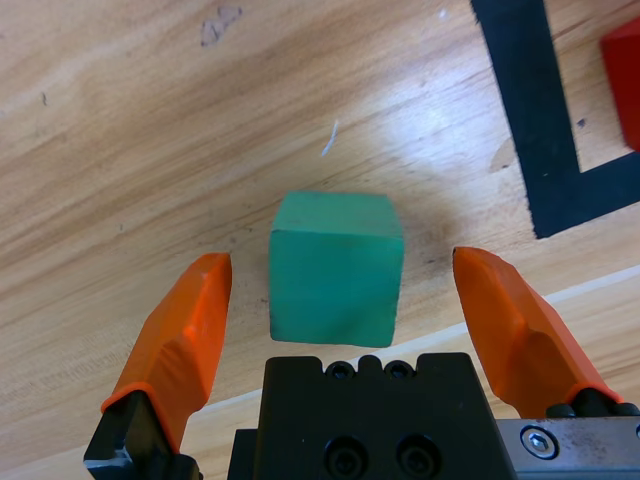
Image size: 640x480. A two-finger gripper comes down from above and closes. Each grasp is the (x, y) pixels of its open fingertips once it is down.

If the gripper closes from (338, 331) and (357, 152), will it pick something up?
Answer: Yes

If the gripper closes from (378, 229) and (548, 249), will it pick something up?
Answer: No

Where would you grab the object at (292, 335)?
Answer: [[251, 247], [418, 254]]

